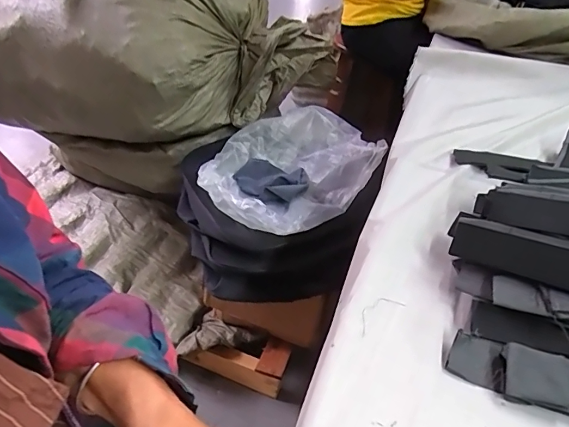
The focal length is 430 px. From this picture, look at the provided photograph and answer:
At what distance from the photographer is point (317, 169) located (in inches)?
40.59

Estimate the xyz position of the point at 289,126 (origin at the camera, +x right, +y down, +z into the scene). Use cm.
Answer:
(1.4, -21.9, 108.7)

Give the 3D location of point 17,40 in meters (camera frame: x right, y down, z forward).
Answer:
(-0.654, -0.424, 1.057)

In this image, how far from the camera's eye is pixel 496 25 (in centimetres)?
107.8

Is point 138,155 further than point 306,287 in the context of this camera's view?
Yes

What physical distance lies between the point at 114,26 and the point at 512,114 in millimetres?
902

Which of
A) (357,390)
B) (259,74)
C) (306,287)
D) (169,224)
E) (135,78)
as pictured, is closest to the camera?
(357,390)

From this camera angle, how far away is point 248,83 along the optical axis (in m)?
1.184

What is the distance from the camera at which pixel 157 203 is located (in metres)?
1.519

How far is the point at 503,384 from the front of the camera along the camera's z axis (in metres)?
0.382

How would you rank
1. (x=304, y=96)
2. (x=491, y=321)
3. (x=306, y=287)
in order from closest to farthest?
(x=491, y=321) < (x=306, y=287) < (x=304, y=96)

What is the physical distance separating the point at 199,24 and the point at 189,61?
158 mm

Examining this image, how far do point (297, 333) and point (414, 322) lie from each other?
651 mm

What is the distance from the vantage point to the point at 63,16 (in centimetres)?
103.6

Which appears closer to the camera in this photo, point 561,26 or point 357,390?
point 357,390

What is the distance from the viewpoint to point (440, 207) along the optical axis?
590 mm

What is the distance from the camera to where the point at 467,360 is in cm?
40.1

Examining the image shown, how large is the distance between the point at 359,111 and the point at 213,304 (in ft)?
3.169

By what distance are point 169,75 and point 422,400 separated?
35.20 inches

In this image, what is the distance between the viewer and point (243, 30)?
1.211 meters

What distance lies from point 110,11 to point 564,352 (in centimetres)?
110.6

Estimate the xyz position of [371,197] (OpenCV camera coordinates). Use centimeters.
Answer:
(18.7, -3.5, 92.5)

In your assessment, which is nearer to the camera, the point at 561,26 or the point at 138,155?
the point at 561,26
